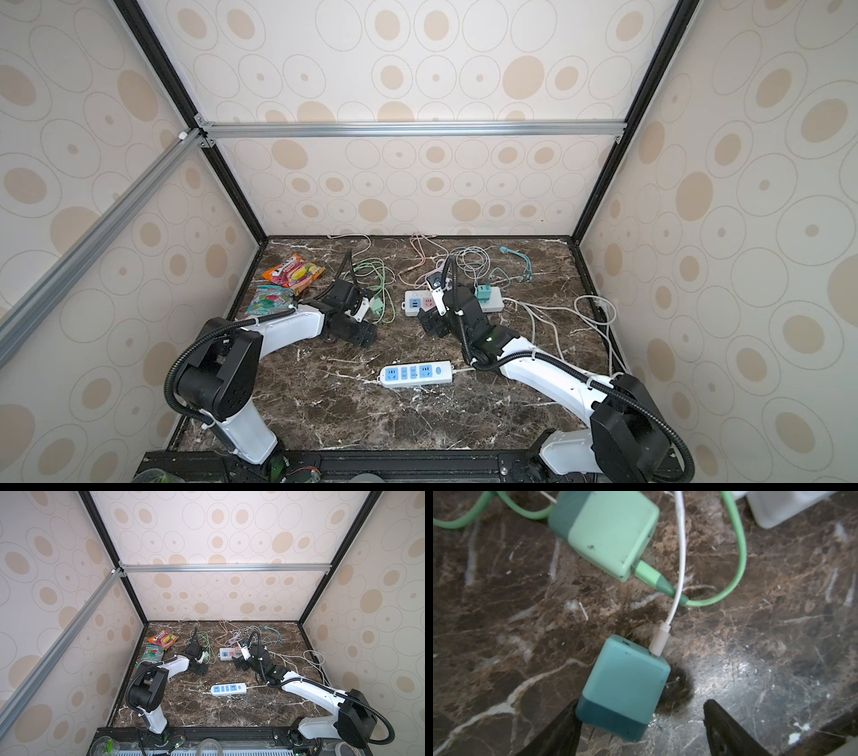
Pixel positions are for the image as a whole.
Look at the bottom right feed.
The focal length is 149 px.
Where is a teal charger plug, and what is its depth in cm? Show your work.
Location: (626, 681)
Edges: (590, 674), (658, 703)
Apparent span = sqrt((658 - 590)^2 + (703 - 674)^2) = 74 px
True span ≈ 3.9 cm
Distance from the camera = focal length * true span / apparent span = 149 * 3.9 / 74 = 7.9 cm
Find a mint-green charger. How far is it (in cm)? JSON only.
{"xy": [614, 530], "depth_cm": 7.6}
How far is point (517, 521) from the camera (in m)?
0.10
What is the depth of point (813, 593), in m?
0.11
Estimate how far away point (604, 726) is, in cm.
7.8
